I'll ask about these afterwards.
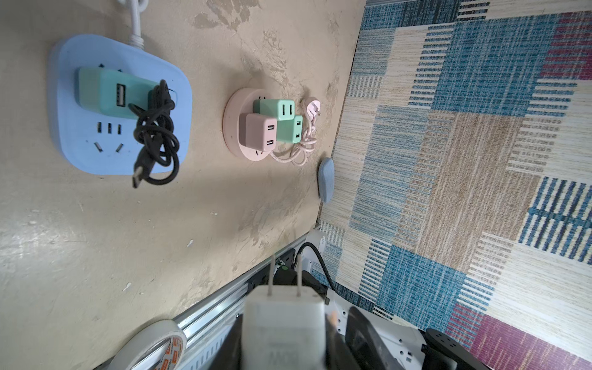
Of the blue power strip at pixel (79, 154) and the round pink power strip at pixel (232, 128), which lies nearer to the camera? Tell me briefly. I'd say the blue power strip.
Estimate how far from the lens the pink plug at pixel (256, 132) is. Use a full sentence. The camera is 282 mm from the pink plug at pixel (256, 132).
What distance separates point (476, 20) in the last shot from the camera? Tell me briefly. 525 mm from the camera.
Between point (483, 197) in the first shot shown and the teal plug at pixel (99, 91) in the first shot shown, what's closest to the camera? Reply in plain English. Going with the teal plug at pixel (99, 91) in the first shot shown.
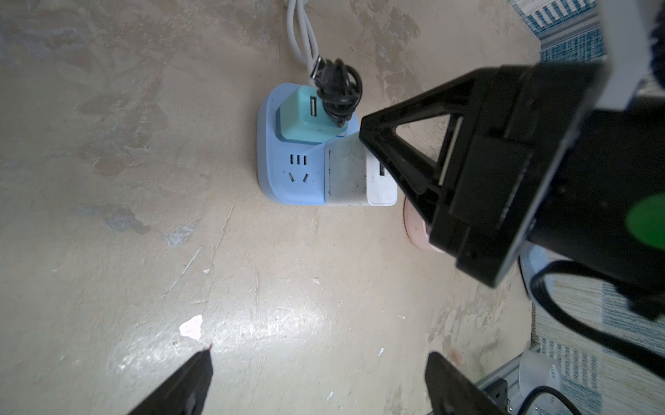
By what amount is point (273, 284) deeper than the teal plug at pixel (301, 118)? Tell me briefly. Around 57 mm, I think.
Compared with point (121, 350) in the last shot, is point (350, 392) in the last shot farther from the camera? Yes.
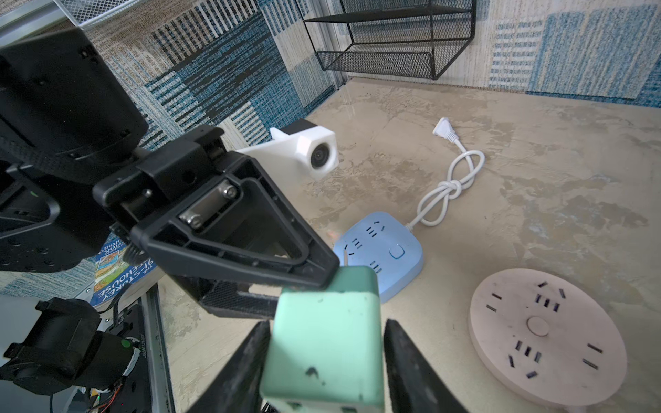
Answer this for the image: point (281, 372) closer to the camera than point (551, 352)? Yes.
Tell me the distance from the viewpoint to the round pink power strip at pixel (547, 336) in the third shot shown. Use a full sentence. The camera is 193 mm from the round pink power strip at pixel (547, 336) in the third shot shown.
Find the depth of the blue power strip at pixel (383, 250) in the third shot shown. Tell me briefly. Roughly 293 mm.
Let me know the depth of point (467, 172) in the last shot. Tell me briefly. I'd estimate 352 mm.
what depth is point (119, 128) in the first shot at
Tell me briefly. Approximately 177 mm.
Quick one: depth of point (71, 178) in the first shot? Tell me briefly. Estimated at 175 mm.
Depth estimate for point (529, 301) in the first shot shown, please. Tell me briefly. Roughly 511 mm from the viewpoint.
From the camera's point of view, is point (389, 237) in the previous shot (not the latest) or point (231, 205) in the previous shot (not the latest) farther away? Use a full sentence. The more distant is point (389, 237) in the previous shot (not the latest).
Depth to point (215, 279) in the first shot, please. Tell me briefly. Around 381 mm.
